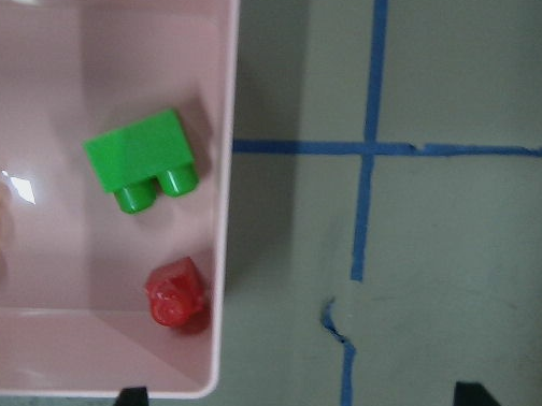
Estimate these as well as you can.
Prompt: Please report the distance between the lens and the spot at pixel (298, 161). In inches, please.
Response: 14.6

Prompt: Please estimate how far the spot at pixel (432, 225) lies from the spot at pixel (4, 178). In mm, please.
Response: 320

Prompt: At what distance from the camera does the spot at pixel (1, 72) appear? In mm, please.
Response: 344

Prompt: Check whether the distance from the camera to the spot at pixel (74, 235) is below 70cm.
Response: yes

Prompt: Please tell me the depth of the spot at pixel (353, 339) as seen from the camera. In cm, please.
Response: 40.1

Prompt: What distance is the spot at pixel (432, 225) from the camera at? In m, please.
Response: 0.388

